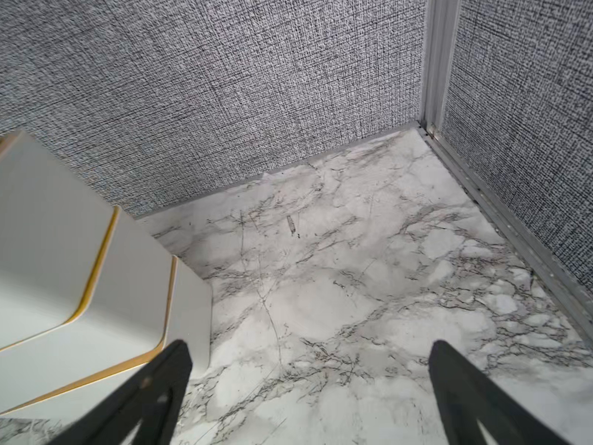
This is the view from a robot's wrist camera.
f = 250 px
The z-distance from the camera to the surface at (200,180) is 22 inches.
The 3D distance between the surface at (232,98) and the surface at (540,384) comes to 22 inches.
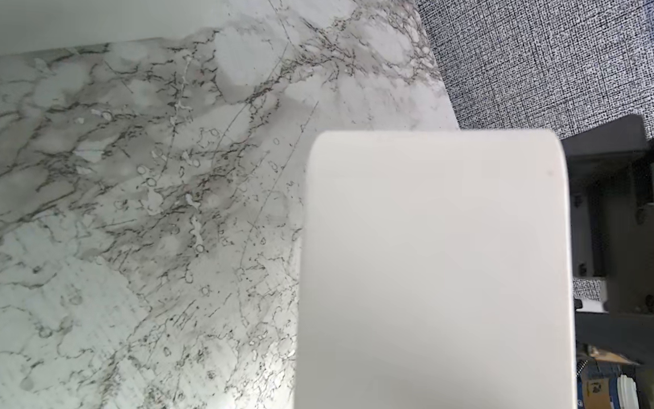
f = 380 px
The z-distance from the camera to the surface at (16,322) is 8 inches.
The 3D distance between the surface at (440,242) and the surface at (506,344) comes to 1 inch.
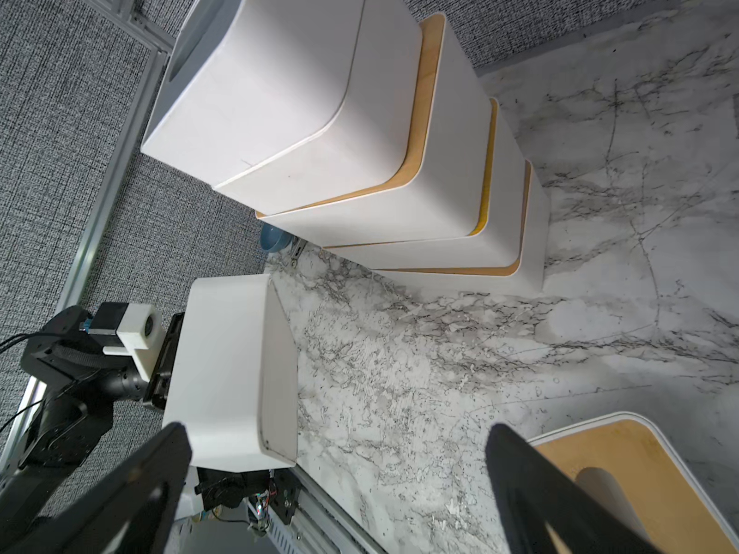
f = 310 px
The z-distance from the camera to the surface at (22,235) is 21 inches.
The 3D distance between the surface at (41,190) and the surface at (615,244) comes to 37 inches.
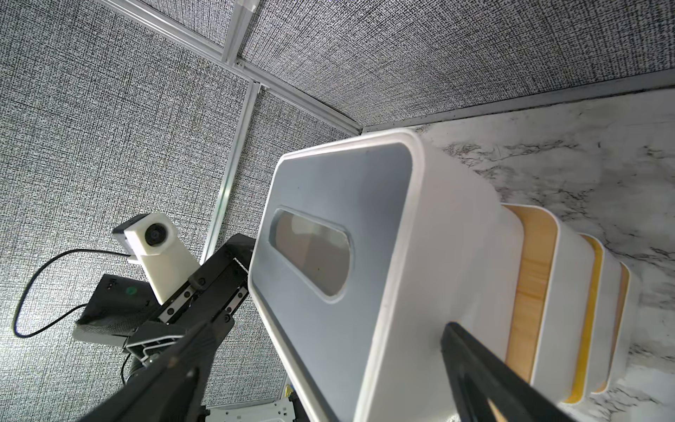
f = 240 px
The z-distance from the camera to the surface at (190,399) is 3 inches.
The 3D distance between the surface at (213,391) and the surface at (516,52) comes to 45 inches.
